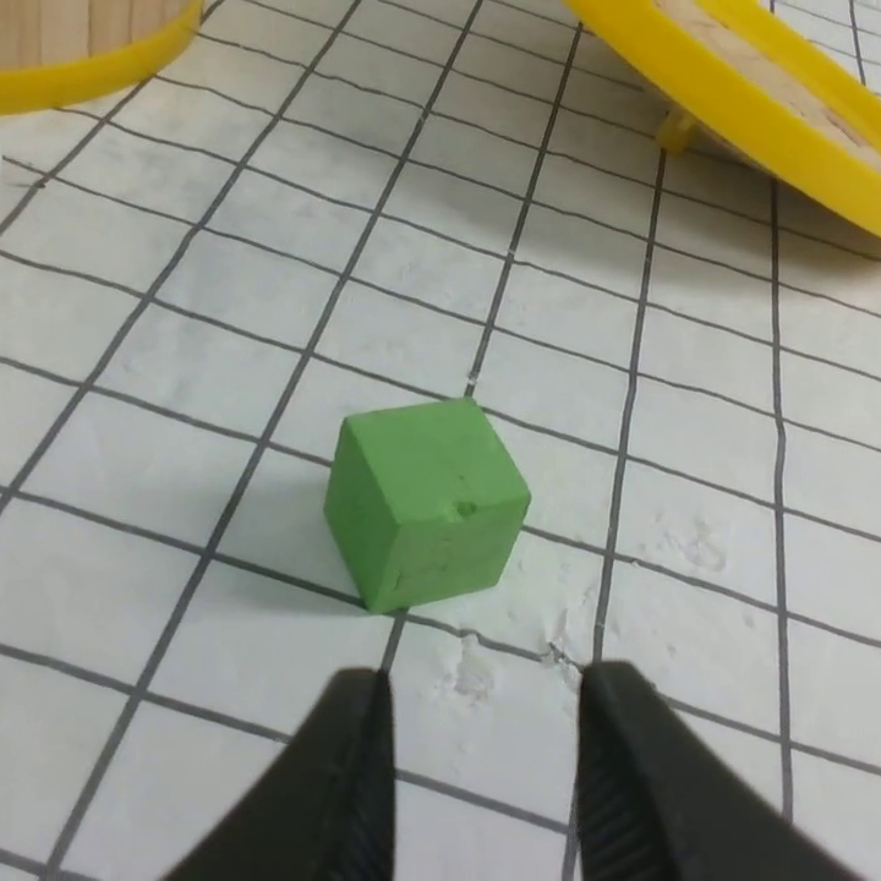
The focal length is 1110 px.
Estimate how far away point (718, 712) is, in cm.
26.3
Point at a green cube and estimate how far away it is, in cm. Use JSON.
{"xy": [425, 497], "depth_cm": 24.1}
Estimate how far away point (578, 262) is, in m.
0.385
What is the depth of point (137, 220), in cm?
34.4
